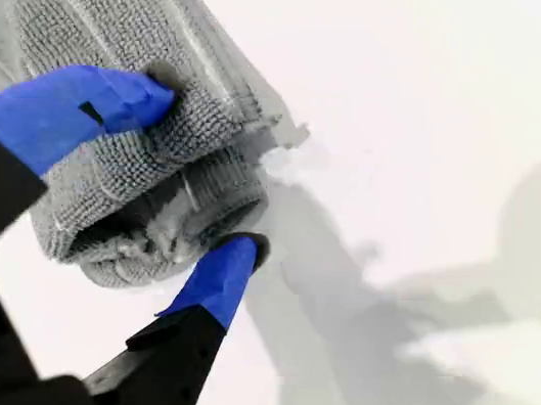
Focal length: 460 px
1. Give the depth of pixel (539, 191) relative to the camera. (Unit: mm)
Maybe 123 mm.
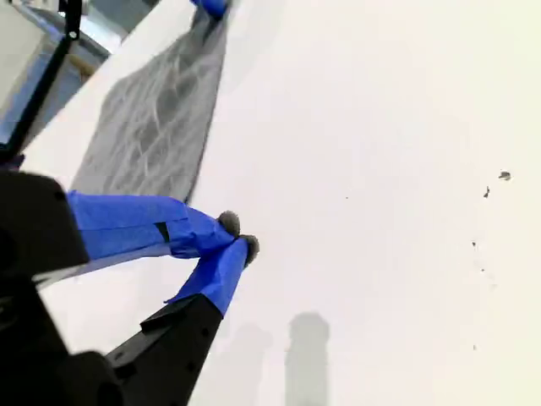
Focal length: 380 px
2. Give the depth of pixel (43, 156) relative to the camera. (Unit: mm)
Maybe 648 mm.
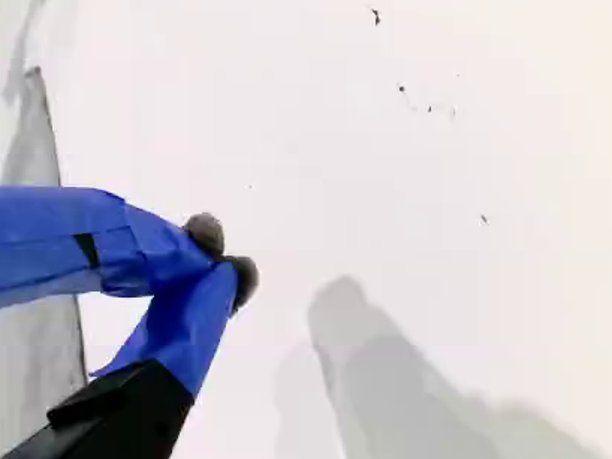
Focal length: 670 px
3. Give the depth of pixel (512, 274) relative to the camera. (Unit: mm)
Maybe 114 mm.
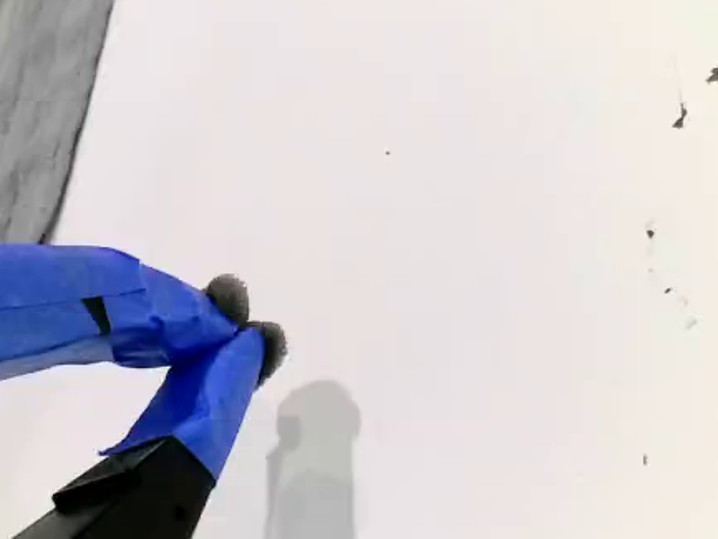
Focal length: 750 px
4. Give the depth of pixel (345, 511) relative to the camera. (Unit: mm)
Maybe 145 mm.
